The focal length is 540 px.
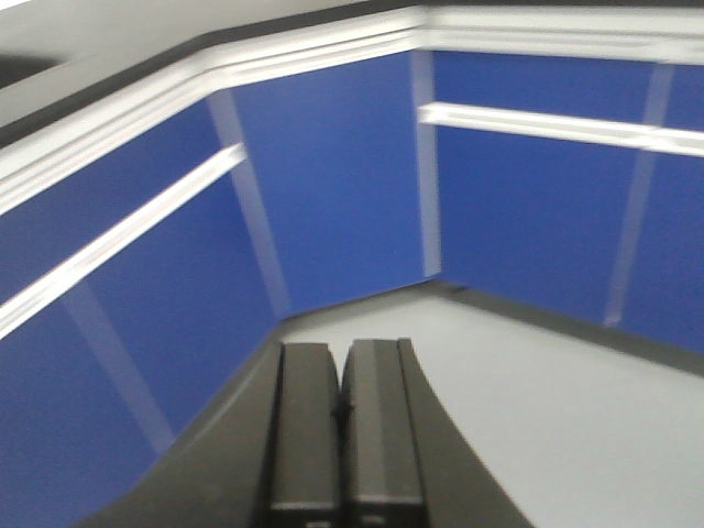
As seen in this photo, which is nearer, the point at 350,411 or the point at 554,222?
the point at 350,411

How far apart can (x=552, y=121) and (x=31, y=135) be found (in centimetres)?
79.3

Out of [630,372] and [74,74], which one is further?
[630,372]

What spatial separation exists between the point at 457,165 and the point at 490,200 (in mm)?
98

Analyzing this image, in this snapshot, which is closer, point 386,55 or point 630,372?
point 386,55

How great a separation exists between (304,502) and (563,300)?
116.3cm

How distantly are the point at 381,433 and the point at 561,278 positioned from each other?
1.11 metres

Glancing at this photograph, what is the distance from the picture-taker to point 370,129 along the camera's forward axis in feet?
3.39

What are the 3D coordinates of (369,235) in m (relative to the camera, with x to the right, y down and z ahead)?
(0.062, -0.010, 1.178)

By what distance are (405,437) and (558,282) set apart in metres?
1.12

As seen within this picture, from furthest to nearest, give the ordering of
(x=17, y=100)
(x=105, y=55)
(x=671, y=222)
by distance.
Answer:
(x=671, y=222) > (x=105, y=55) > (x=17, y=100)

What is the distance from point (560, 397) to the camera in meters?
1.09

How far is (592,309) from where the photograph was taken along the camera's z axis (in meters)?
1.11

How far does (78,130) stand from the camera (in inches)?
28.67

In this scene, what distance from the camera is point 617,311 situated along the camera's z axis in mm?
1080

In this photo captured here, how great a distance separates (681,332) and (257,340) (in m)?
0.84

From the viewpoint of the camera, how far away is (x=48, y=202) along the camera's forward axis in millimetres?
715

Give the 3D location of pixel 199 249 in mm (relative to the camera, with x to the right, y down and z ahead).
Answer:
(-250, 16, 962)

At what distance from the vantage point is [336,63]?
950 millimetres

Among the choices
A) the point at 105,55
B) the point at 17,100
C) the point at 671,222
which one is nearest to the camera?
the point at 17,100

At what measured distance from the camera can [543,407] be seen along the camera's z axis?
1081mm

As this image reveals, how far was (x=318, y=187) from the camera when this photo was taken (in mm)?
1081

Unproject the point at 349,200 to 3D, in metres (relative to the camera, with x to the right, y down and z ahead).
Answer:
(0.018, -0.082, 1.116)
